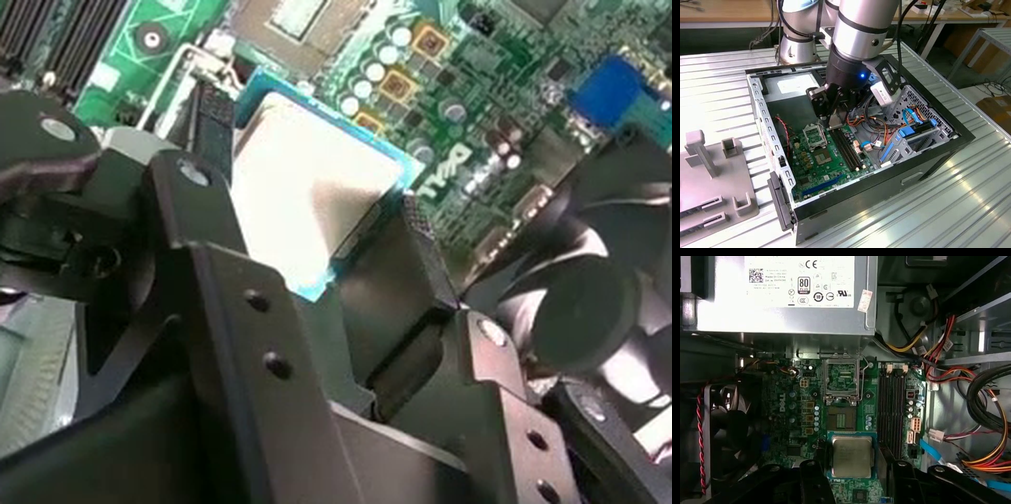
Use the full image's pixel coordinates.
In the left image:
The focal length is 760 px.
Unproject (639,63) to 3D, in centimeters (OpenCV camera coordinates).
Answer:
(10.8, -6.7, 29.0)

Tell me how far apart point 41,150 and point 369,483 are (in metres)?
0.061

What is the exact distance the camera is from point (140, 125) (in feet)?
0.897

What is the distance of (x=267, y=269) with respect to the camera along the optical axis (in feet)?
0.324

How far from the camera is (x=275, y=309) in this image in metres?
0.092

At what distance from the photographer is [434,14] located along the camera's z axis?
0.273 meters

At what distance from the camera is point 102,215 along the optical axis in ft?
0.344

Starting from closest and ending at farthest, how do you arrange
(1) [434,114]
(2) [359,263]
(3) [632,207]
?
(2) [359,263], (3) [632,207], (1) [434,114]

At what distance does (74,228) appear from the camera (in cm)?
10.4

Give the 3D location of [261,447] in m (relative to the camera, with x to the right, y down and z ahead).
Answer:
(-0.007, 0.018, 0.070)

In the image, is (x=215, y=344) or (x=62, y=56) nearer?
(x=215, y=344)

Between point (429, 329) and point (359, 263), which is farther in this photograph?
point (359, 263)

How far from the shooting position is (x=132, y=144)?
127mm

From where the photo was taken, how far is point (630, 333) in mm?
212

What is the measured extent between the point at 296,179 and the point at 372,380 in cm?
4.2

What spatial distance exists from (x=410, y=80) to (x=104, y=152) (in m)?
0.181

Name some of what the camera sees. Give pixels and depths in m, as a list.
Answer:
- fan (635, 291): 0.215 m
